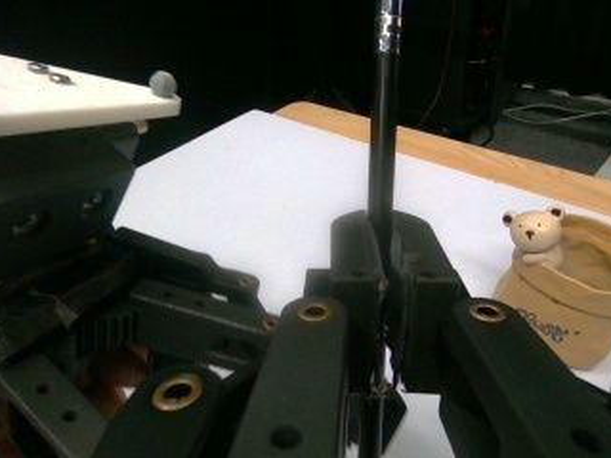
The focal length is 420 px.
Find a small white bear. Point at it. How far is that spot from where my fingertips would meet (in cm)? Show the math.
Where the fingertips would meet: pixel (368, 252), depth ≈ 11.2 cm
Small white bear: pixel (533, 226), depth ≈ 24.1 cm
Forward = object depth - fingertip depth = 24.1 - 11.2 = 12.9 cm
Right of the fingertips ≈ 10.7 cm
Down from the fingertips ≈ -0.8 cm
Total distance = √(forward² + right² + down²) = √(12.9² + 10.7² + (-0.8)²) = 16.8 cm
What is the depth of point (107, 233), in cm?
14.2
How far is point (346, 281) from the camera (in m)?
0.076
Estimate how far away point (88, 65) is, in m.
1.030
